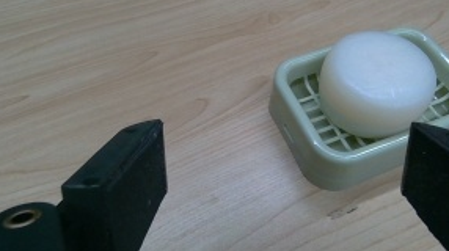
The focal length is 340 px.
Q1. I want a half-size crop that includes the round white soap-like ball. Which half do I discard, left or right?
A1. left

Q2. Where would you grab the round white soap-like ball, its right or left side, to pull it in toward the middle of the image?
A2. left

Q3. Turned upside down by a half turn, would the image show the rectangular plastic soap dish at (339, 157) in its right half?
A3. no

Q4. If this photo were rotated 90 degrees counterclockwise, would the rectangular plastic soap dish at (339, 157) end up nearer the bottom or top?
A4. top

